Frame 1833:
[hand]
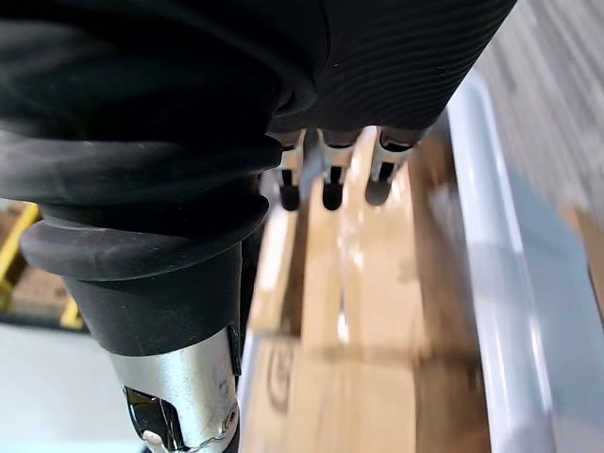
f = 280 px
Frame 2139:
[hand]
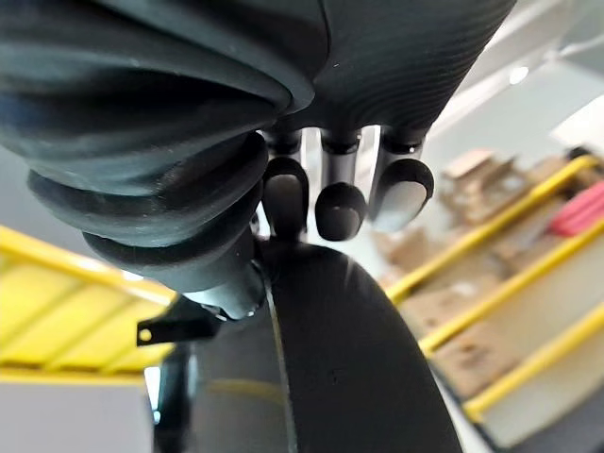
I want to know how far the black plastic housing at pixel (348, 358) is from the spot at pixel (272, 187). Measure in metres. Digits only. 0.063
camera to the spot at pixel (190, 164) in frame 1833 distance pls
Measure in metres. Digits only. 0.049
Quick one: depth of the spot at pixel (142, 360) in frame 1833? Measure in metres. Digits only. 0.071
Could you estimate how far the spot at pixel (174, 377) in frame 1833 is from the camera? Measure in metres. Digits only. 0.075
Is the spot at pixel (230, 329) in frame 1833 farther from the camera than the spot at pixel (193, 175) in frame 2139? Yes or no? Yes
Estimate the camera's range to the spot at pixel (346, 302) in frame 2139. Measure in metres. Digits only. 0.085
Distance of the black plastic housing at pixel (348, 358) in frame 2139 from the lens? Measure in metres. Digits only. 0.073
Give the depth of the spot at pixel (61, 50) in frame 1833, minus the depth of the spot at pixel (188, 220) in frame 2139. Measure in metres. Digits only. -0.021
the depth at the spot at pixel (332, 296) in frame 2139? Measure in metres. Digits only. 0.086
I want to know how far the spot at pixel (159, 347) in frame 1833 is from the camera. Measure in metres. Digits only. 0.070
